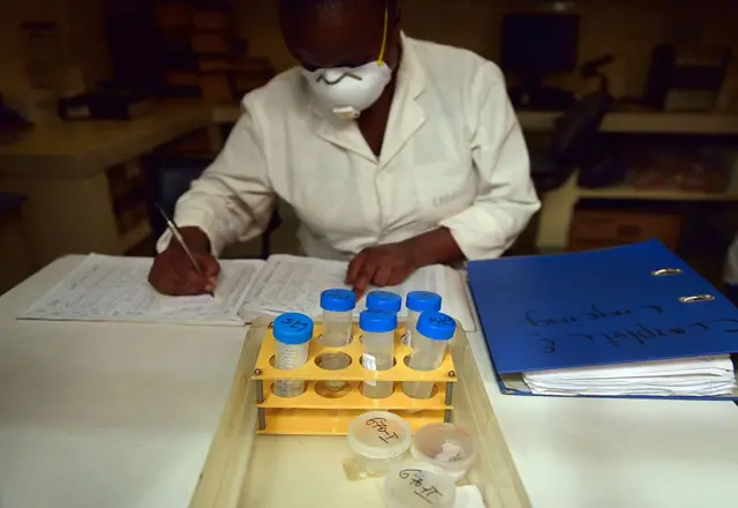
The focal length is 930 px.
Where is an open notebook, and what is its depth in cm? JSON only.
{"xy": [233, 292], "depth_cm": 98.8}
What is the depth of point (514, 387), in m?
0.82
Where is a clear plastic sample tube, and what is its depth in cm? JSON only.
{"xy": [336, 330], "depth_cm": 83.5}
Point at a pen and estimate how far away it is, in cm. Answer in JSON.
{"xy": [182, 243], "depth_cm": 100.6}
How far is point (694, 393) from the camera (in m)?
0.82
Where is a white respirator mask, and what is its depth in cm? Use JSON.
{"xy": [352, 83], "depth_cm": 104.9}
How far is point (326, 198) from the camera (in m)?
1.17
